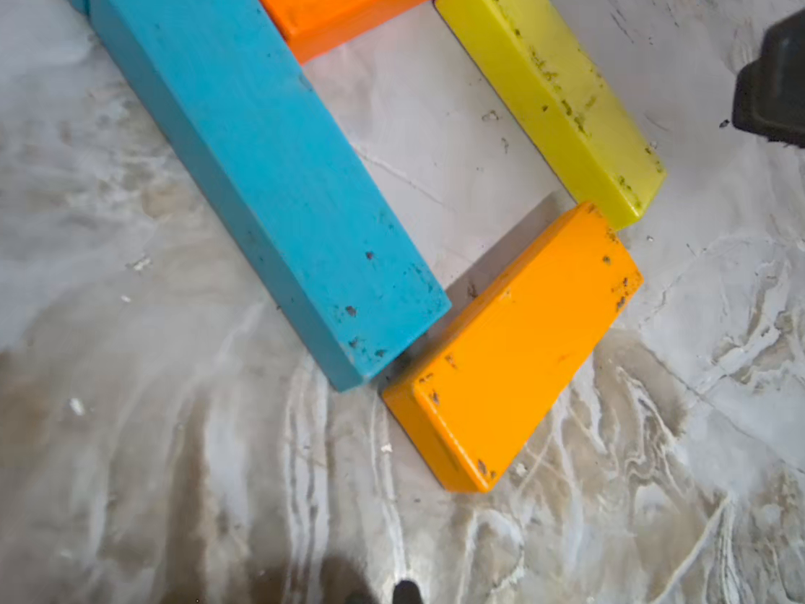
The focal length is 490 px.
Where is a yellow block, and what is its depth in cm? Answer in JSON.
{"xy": [499, 14], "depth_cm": 13.9}
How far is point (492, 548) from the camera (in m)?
0.117
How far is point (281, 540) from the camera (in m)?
0.095
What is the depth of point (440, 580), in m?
0.109
